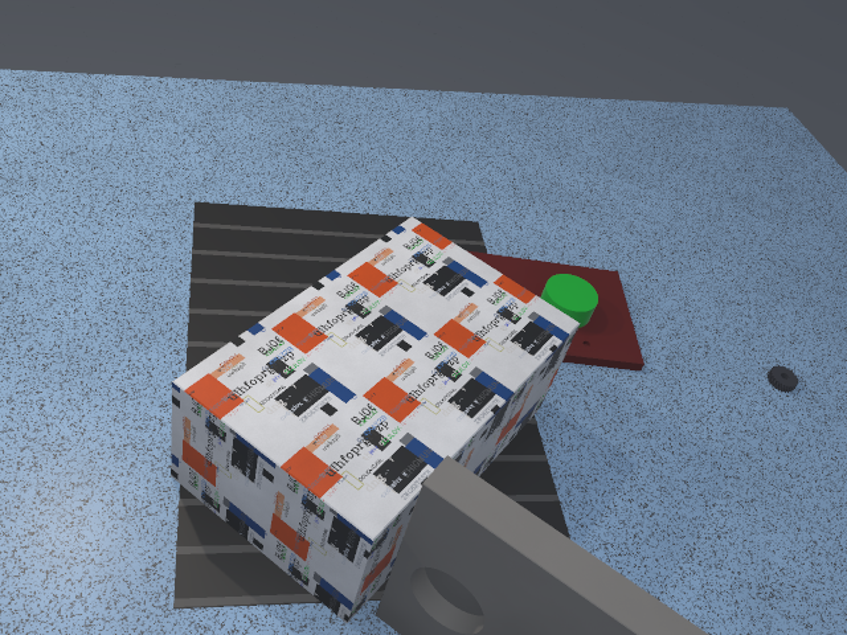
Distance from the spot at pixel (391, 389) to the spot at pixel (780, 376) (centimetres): 40.3
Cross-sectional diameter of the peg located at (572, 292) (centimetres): 4.7
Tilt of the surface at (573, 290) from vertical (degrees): 90
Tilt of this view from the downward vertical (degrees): 46
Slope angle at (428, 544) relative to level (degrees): 90
